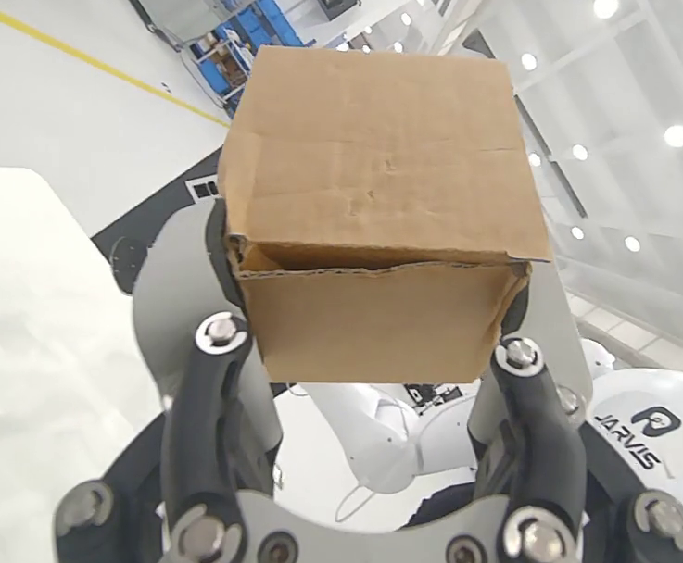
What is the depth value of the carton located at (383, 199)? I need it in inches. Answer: 4.1 inches
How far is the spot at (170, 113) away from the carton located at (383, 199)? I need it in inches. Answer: 187.7 inches
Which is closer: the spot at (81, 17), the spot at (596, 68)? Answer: the spot at (81, 17)
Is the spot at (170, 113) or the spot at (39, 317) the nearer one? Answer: the spot at (39, 317)
